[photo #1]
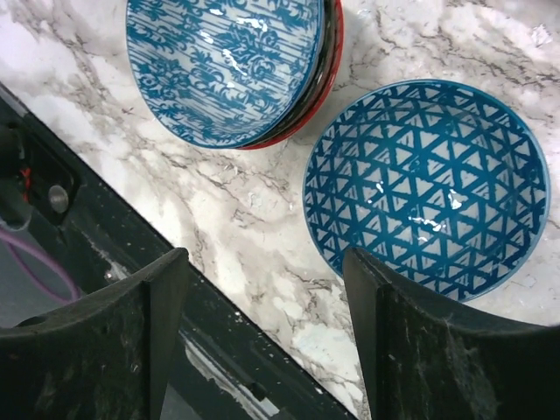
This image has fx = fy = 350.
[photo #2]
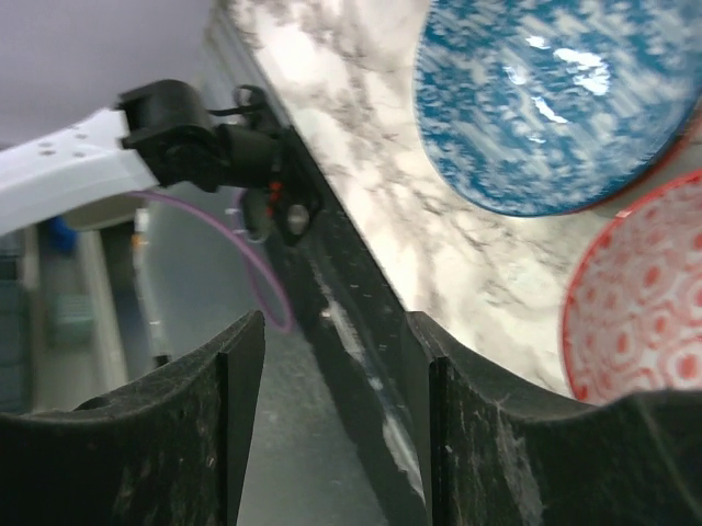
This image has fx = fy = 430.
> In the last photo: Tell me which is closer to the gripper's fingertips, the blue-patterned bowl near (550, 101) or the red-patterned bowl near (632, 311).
red-patterned bowl
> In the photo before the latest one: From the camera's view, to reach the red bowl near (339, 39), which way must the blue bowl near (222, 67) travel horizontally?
right
